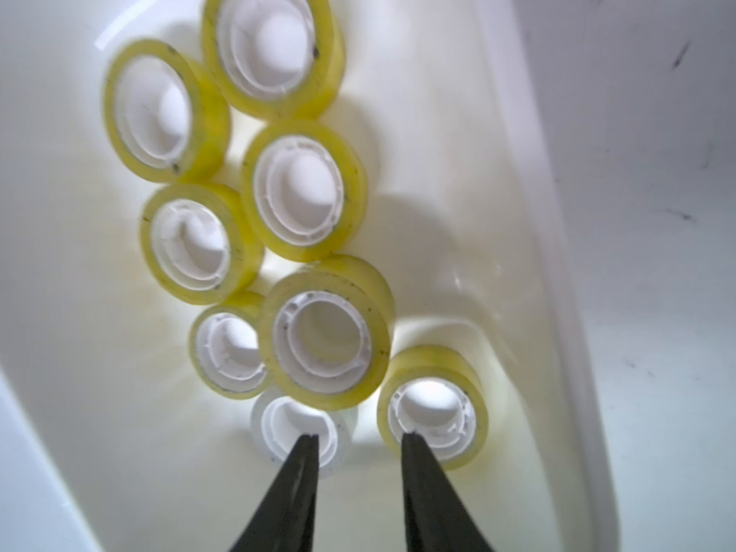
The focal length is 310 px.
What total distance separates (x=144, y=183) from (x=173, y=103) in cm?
3.8

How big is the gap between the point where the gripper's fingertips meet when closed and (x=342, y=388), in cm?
1.9

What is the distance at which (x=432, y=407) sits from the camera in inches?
5.22

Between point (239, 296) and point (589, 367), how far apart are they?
15.0 cm

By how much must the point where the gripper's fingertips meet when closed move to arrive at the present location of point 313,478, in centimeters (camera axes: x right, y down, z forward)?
(-1.2, 0.4, -0.7)

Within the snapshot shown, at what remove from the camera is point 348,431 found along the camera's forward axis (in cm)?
14.1

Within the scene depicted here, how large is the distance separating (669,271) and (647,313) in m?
0.016

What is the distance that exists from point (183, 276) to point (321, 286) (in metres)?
0.070

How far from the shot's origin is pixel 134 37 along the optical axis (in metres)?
0.122

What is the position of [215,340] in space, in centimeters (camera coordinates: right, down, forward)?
(-7.2, 2.8, 14.1)

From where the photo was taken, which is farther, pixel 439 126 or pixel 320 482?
pixel 320 482

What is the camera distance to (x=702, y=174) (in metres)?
0.112

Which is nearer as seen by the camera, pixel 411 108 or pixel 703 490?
pixel 411 108

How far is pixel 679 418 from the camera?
132 millimetres

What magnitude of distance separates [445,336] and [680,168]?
0.098 metres

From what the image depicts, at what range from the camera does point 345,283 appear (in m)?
0.100

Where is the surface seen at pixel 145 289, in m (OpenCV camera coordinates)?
(-0.105, 0.006, 0.141)

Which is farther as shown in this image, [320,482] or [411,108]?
[320,482]

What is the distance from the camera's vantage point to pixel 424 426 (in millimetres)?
132

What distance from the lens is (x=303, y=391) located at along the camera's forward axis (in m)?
0.107

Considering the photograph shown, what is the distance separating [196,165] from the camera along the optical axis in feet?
0.385

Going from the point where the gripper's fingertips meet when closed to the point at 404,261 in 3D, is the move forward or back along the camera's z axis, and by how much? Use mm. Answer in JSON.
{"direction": "forward", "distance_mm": 36}

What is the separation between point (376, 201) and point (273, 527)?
0.102 m

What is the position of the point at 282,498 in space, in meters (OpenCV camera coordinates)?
(-0.019, 0.046, 0.067)

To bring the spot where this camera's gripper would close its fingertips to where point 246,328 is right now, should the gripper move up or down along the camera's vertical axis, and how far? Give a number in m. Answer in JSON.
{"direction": "up", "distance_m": 0.027}
